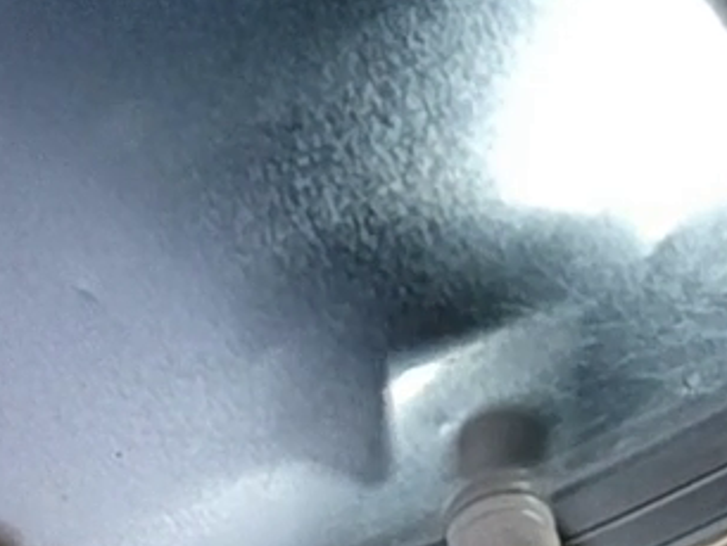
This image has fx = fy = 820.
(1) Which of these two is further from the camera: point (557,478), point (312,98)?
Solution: Point (557,478)
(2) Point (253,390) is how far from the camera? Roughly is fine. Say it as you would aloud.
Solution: One hundred eleven millimetres
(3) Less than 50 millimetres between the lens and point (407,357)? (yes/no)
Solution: No
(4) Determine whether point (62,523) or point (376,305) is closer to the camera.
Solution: Point (376,305)
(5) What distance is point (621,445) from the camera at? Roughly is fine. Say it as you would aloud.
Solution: One hundred thirteen millimetres
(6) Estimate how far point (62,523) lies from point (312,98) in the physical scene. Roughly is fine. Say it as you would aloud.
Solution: Eighty-two millimetres
